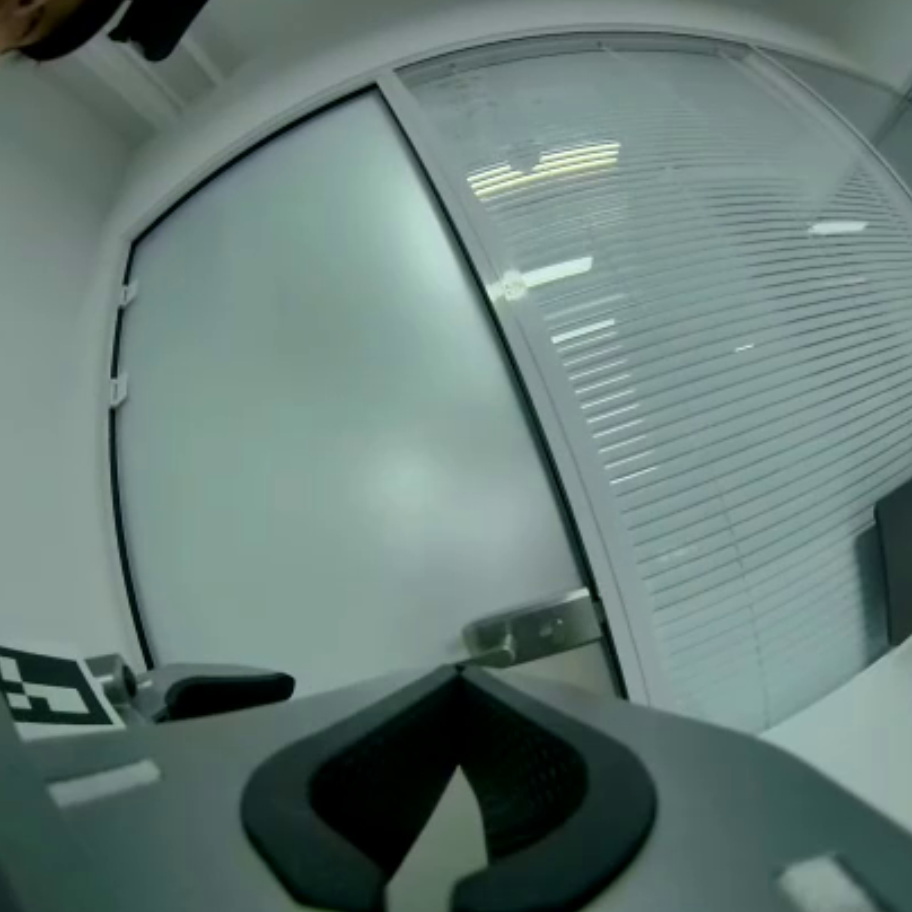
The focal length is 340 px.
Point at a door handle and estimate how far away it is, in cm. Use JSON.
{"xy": [542, 628], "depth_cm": 40.8}
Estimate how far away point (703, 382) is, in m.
0.399
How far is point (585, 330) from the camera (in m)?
0.428
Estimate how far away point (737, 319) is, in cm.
38.9
